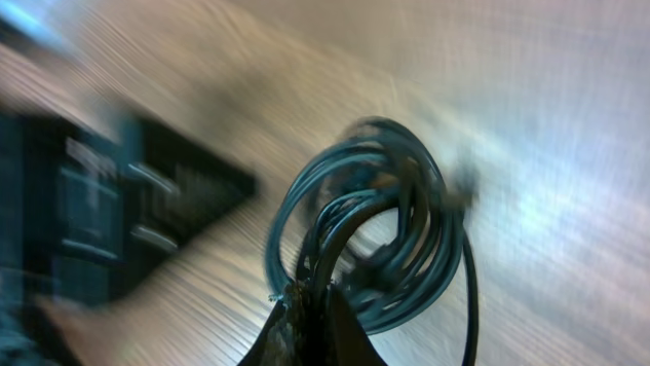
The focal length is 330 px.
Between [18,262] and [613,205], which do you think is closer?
[18,262]

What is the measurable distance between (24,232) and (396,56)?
22.4cm

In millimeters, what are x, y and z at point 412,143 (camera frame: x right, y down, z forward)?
(59, -27, 227)

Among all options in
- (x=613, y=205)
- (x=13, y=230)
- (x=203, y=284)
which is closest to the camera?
(x=13, y=230)

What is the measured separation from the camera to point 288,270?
0.824 ft

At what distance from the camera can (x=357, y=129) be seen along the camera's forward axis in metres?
0.241

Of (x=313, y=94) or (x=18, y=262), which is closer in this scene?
(x=18, y=262)

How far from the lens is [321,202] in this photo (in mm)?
244

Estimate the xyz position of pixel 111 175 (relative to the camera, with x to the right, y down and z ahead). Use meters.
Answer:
(-0.071, -0.003, 0.109)

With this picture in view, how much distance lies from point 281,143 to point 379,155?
0.256ft

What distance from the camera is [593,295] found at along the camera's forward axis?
0.616ft

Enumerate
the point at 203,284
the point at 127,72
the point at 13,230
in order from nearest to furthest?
the point at 13,230, the point at 203,284, the point at 127,72

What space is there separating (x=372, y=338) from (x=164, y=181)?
17.5 cm

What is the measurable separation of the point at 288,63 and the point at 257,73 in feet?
0.093

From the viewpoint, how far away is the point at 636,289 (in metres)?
0.182

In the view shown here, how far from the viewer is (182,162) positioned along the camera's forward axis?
5.07 inches

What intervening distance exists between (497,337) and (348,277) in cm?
9.7

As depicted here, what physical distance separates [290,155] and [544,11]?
192 millimetres

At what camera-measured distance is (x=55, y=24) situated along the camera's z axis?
1.210 ft

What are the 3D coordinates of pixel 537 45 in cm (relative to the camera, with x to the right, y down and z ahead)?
(13.2, -8.5, 20.6)

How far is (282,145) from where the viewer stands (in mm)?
260

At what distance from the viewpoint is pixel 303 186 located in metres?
0.250

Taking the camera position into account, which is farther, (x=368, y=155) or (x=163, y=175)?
(x=368, y=155)
